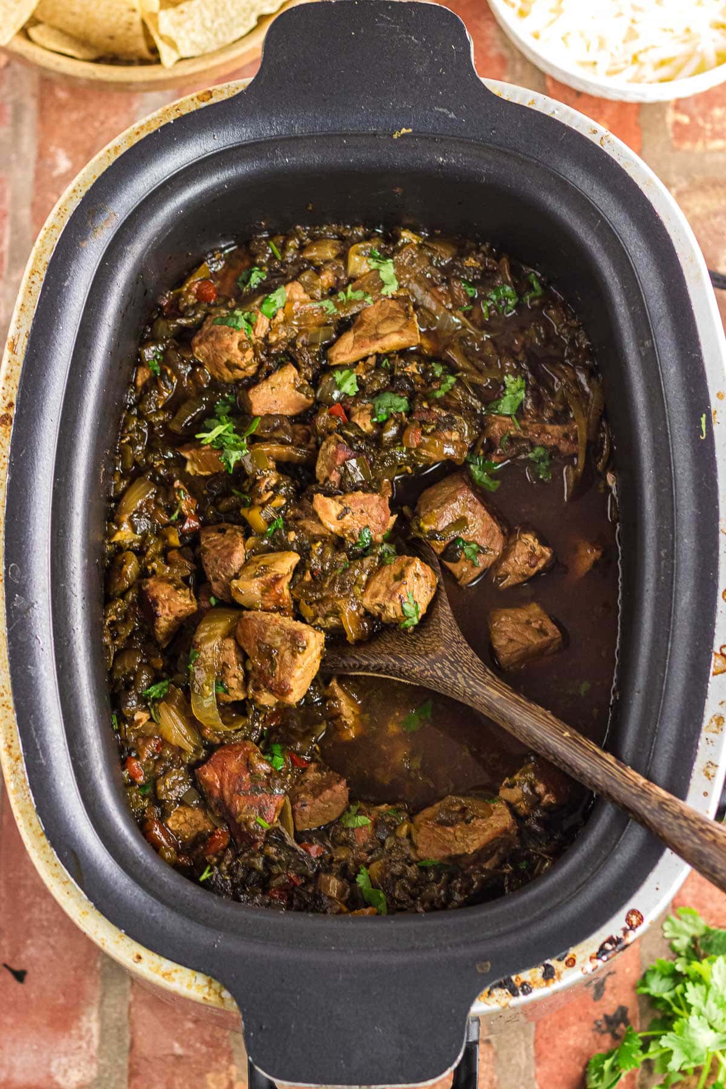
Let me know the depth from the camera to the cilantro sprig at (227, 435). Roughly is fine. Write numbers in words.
Fifty-one centimetres.
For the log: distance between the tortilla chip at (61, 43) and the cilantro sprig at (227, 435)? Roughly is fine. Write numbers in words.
Twenty-one centimetres.
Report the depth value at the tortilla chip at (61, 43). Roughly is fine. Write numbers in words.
Fifty-nine centimetres.
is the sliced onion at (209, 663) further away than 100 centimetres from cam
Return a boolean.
False
